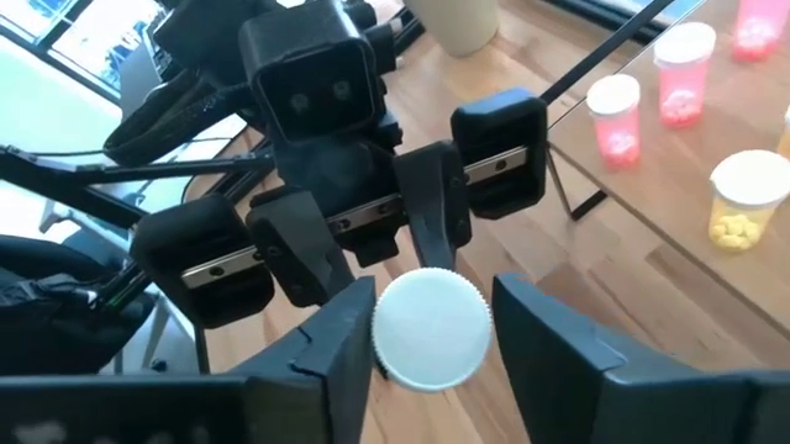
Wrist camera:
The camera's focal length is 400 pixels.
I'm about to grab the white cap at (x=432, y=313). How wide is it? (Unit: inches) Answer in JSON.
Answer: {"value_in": 1.1}
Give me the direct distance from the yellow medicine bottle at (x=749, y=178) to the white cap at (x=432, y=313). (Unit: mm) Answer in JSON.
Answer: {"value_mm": 170}
